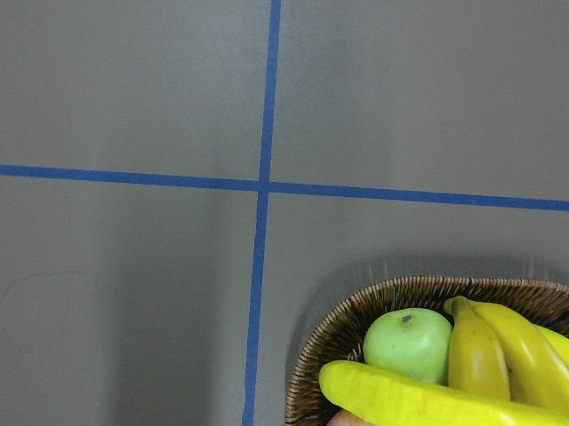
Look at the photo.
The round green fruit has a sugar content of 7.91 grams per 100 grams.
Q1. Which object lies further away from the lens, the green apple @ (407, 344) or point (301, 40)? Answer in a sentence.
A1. The farther one is point (301, 40).

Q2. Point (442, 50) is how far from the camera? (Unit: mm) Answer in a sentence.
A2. I'd say 416 millimetres.

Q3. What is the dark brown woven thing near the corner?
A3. It is a basket.

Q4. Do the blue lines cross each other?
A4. Yes, the two blue lines cross.

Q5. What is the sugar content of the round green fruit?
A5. 7.91 grams per 100 grams

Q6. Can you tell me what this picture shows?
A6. A dark woven basket of yellow and green fruit sits in the lower right corner of a grey surface marked with crossing blue lines.

